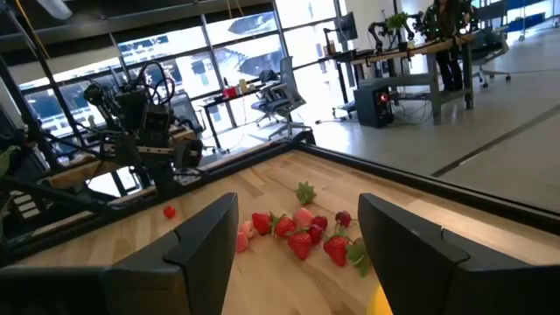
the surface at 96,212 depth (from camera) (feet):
2
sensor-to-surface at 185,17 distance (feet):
15
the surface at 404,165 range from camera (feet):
8
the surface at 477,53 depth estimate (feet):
13
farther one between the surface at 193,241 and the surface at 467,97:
surface at 467,97
